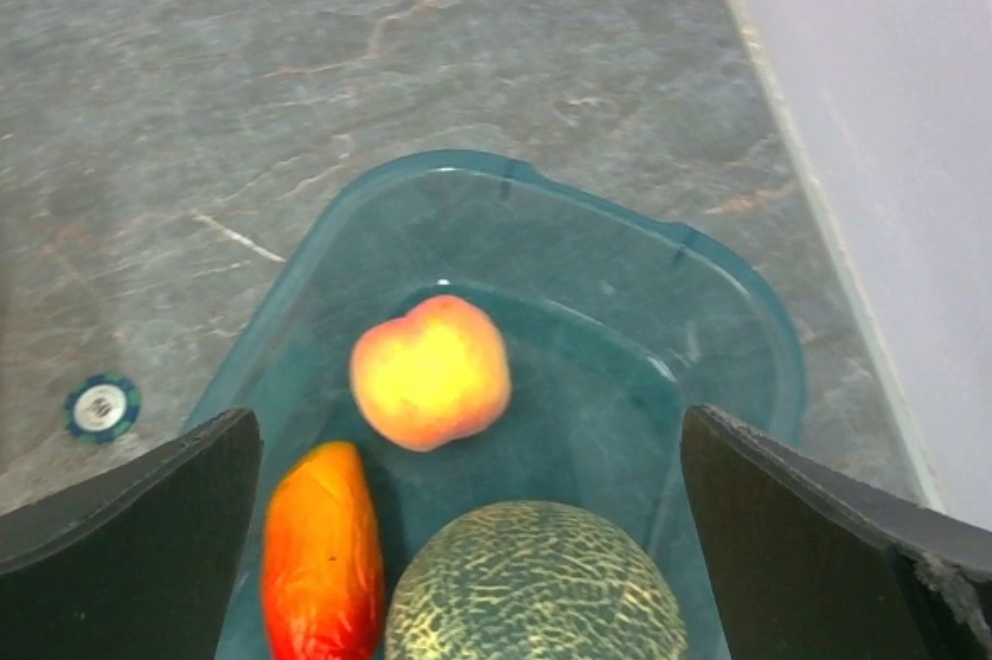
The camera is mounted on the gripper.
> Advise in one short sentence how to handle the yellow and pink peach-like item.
Grip it gently around its sides so it doesn't get squashed or slip away.
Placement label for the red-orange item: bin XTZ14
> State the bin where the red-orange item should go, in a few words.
Bin XTZ14
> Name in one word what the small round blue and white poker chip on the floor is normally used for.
Gambling
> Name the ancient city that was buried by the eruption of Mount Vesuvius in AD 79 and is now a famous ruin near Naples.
Pompeii
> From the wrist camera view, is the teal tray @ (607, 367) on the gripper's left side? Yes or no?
No.
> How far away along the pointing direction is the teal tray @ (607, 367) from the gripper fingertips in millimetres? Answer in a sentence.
The remaining forward travel before the fingers are even with the teal tray @ (607, 367) is 176 mm.
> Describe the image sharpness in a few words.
Slightly soft and grainy
